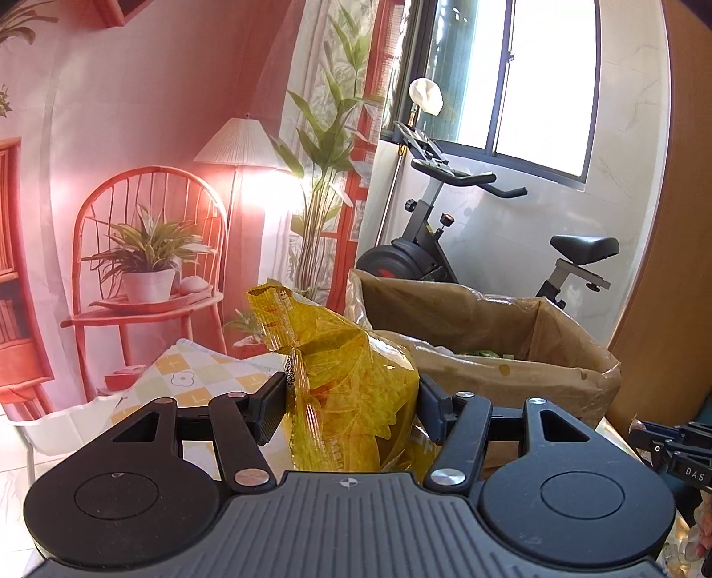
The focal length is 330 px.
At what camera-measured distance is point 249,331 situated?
0.994 m

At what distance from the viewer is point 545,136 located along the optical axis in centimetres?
117.8

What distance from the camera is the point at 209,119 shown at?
25.11 inches

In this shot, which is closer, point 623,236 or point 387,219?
point 623,236

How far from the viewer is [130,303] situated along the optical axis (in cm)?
68.7

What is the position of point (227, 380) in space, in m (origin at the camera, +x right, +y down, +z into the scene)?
(-0.198, 0.129, 0.503)

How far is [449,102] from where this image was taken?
59.54 inches

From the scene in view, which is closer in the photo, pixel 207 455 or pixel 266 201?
pixel 207 455

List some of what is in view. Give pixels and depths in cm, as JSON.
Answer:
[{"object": "yellow snack bag", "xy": [347, 391], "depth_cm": 12.3}, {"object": "bench", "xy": [187, 378], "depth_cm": 48.5}]

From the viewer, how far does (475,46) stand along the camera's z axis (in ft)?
4.291

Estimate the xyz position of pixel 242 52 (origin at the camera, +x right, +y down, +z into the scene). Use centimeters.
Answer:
(-25.5, -59.2, 60.0)

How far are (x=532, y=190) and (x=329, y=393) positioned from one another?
136.0cm

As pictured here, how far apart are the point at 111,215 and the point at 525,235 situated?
1.401 metres

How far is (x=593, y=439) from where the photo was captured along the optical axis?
0.063 meters

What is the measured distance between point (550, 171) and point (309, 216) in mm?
1041

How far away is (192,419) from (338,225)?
1.024m

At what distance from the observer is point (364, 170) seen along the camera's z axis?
1047 millimetres

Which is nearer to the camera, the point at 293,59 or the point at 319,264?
the point at 293,59
